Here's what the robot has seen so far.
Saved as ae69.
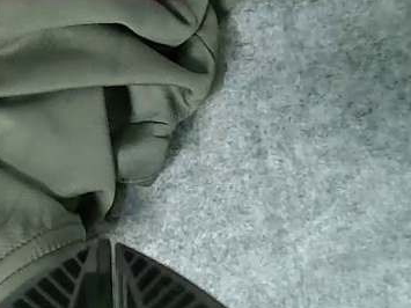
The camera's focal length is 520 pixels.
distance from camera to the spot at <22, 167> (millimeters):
198
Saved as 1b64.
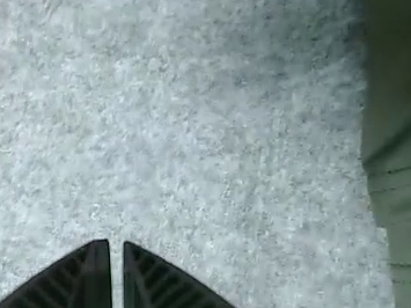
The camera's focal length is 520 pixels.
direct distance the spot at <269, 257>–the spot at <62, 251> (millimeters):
91
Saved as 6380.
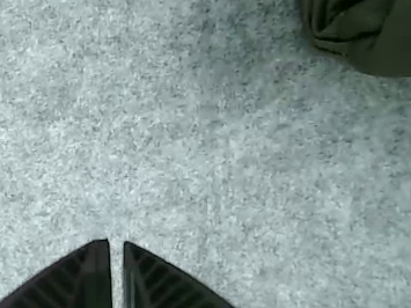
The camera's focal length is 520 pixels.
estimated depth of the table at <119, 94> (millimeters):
198
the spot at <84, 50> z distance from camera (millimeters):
194
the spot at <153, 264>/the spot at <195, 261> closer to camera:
spot at <153, 264>
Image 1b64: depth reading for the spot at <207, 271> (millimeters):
227
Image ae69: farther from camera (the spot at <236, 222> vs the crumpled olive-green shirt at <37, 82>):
spot at <236, 222>
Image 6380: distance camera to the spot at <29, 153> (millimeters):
203
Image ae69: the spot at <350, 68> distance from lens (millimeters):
225
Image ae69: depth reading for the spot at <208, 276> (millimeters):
240
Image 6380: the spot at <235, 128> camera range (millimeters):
200
